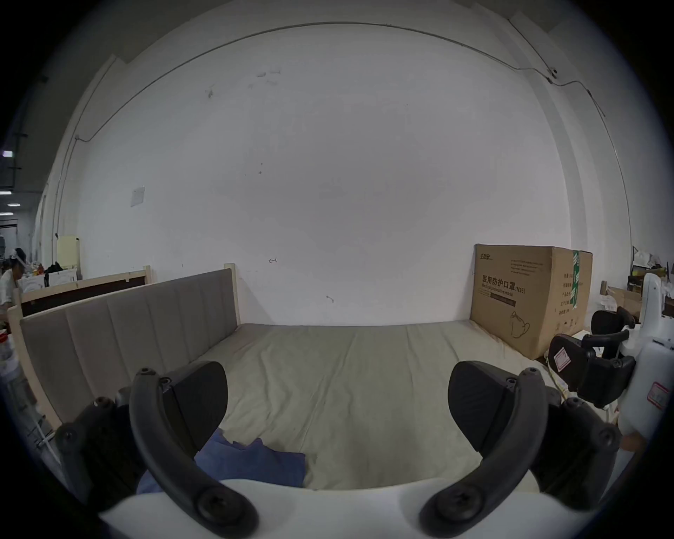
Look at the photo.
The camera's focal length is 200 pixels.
(1) how much farther is point column 254, row 312 compared to point column 316, row 360
(Unit: millimetres) Answer in a sentence.
Solution: The distance from the camera to point column 254, row 312 minus the distance to point column 316, row 360 comes out to 405 mm.
(2) From this vantage point, how far off is point column 334, row 154? (Unit: millimetres) Answer in a sentence.
Solution: Measured from the camera, point column 334, row 154 is 1033 mm away.
(3) Depth of point column 275, row 315 from the viewer? (Unit: millimetres) Answer in a sentence.
Solution: From where the picture was taken, point column 275, row 315 is about 1150 mm away.
(4) Point column 470, row 280 is how far from the camera? (Unit: millimetres) Answer in a sentence.
Solution: Point column 470, row 280 has a depth from the camera of 1097 mm.
(5) Point column 398, row 166 is less than 680 mm from camera, true? True or false?
Solution: False
(6) i need the depth for point column 244, row 155
(Unit: millimetres) Answer in a sentence.
Solution: The camera's distance to point column 244, row 155 comes out to 1043 mm.
